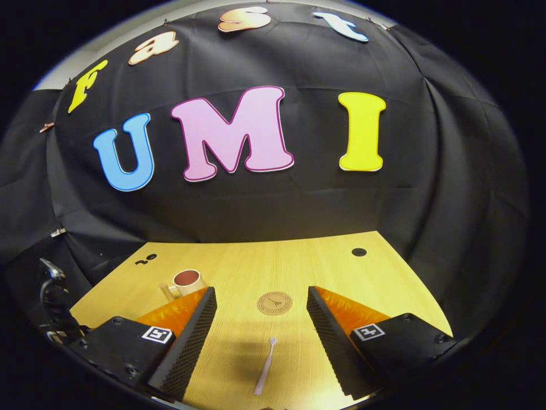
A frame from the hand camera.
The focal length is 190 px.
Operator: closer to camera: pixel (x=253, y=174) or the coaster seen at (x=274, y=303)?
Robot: coaster seen at (x=274, y=303)
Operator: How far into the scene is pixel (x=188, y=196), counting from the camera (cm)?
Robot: 59.1
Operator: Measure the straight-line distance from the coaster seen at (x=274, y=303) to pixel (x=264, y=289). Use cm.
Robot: 6.4
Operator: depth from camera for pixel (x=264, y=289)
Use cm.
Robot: 46.0
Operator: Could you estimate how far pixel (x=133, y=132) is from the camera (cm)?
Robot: 44.7
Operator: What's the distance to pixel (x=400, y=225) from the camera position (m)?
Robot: 0.639
